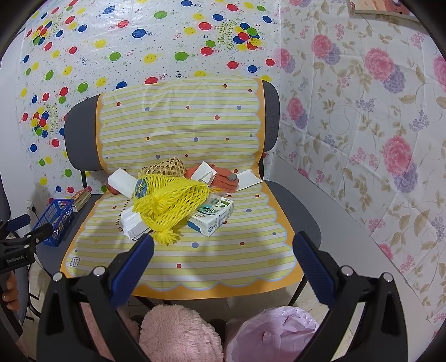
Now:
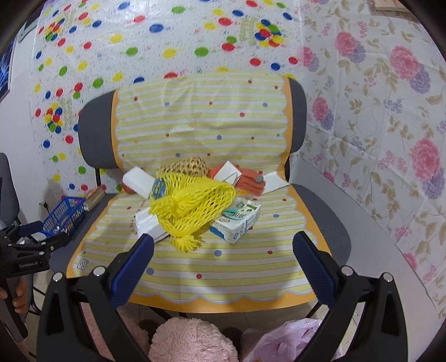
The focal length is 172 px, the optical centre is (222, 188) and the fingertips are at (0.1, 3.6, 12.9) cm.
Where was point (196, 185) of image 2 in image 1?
[174, 184]
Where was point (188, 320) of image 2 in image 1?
[171, 306]
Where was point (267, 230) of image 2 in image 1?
[240, 224]
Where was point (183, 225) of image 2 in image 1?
[163, 220]
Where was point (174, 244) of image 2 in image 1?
[156, 238]
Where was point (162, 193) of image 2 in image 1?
[144, 193]
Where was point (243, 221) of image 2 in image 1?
[216, 216]
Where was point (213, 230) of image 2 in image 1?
[190, 225]
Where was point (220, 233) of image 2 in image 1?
[197, 227]
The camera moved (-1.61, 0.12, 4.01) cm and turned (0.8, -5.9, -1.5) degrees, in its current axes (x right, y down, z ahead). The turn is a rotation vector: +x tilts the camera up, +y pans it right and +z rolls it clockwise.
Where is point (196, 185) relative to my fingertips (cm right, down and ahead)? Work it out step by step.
In image 1: (174, 184)
Lens distortion: small
Without the rotation = (174, 184) rotated by (-0.8, 5.9, 1.5) degrees = (193, 185)
Disparity in x = 193 - 196 = -3 px, too small to triangulate
Depth ≈ 32.8 cm
Right of the camera = (x - centre x) × depth / focal length = (196 - 222) × 32.8 / 172 = -5.0 cm
Down from the camera = (y - centre y) × depth / focal length = (185 - 188) × 32.8 / 172 = -0.6 cm
From the fingertips = (right, down, depth) - fingertips = (-5.0, -0.6, 32.8) - (0.1, 3.6, 12.9) = (-5.1, -4.2, 19.9) cm
Would closing now pinch that exact spot? no
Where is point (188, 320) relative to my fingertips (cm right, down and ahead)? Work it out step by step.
In image 1: (171, 306)
Lens distortion: too large to triangulate
Depth ≈ 22.4 cm
Right of the camera ≈ -5.7 cm
Down from the camera ≈ 22.6 cm
From the fingertips = (right, down, depth) - fingertips = (-5.7, 22.6, 22.4) - (0.1, 3.6, 12.9) = (-5.8, 19.0, 9.5) cm
Would closing now pinch that exact spot? no
